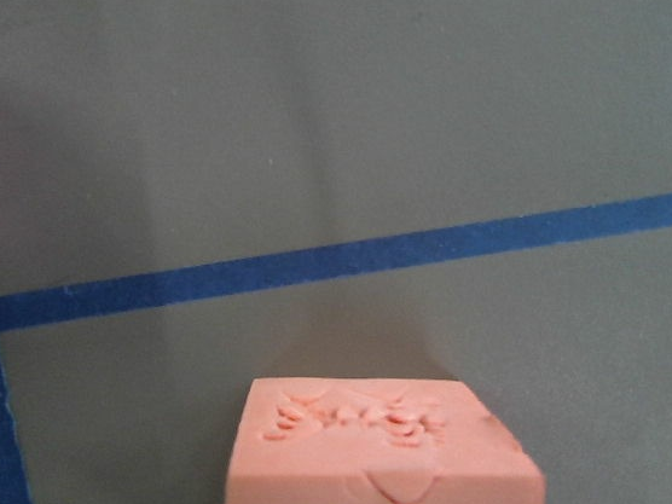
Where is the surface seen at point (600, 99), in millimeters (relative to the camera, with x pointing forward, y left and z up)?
(163, -78, 45)

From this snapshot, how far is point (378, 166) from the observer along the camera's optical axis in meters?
0.160

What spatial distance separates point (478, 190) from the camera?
0.535ft

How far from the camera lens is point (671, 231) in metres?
0.169

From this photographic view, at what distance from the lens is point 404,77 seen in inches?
6.25

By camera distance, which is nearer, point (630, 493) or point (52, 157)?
point (52, 157)

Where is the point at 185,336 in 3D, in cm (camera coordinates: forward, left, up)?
(16.0, 4.3, -2.4)

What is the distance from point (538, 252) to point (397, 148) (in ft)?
0.172

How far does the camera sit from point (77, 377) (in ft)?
0.522

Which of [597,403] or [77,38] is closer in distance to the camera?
[77,38]

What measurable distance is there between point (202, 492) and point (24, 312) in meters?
0.071

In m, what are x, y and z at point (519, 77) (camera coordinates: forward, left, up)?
(0.161, -0.053, 0.050)

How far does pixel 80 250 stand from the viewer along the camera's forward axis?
0.156 m

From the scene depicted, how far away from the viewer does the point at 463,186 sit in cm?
16.3

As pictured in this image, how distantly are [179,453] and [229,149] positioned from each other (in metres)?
0.088

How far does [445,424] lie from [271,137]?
0.291 ft

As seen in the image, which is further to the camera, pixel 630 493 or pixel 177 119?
pixel 630 493

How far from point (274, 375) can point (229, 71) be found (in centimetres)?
8.6

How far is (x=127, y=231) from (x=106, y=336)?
30mm

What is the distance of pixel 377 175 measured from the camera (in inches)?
6.32

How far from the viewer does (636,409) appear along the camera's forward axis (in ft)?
0.567
